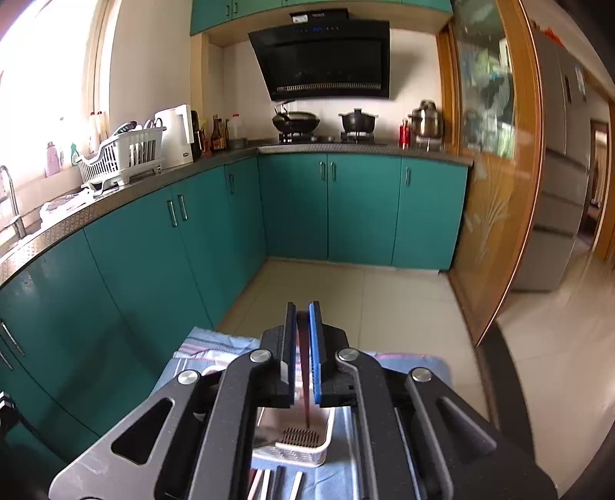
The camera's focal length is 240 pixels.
Prompt: Of point x=413, y=74 and point x=333, y=342, which is a longer way from the camera?
Response: The more distant is point x=413, y=74.

Prompt: Of point x=422, y=270 and point x=408, y=159, which is a longer way from the camera?
Response: The more distant is point x=422, y=270.

Prompt: What's the as-the-crow-flies distance from point x=333, y=342 to point x=396, y=306?
Response: Approximately 4.1 feet.

Prompt: Give me the range from the camera to point x=396, y=306.
Response: It's about 4.0 feet away.

Prompt: For this image, determine the depth of point x=184, y=92.
Response: 4.0 feet from the camera.

Prompt: How far is point x=184, y=92 from point x=413, y=105?
Response: Looks like 5.4 feet.

